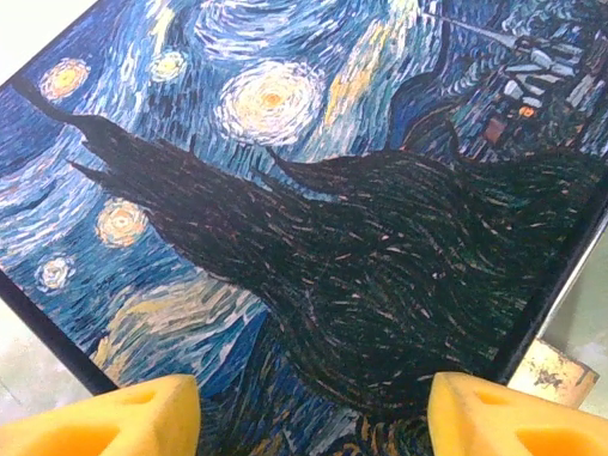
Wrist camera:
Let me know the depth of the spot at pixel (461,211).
0.110 meters
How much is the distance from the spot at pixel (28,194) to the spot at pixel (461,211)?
0.121 meters
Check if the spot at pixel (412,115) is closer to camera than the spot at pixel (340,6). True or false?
True
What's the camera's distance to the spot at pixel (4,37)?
0.308 meters
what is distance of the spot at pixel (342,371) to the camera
0.099 meters
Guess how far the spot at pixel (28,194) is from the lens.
0.138 meters
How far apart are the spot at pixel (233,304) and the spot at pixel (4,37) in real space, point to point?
0.306 meters
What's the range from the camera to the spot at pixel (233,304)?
0.109 meters
